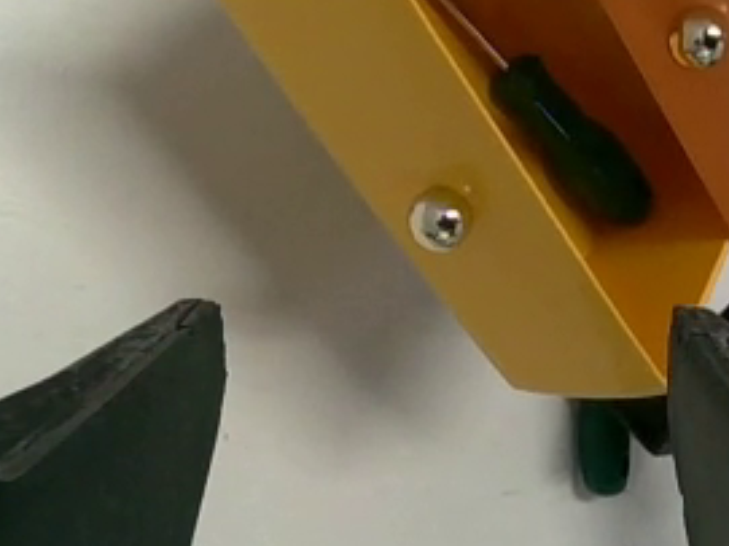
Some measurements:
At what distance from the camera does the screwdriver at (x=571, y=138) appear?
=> 447 mm
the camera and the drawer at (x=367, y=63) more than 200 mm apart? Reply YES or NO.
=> YES
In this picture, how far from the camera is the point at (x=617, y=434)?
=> 627 mm
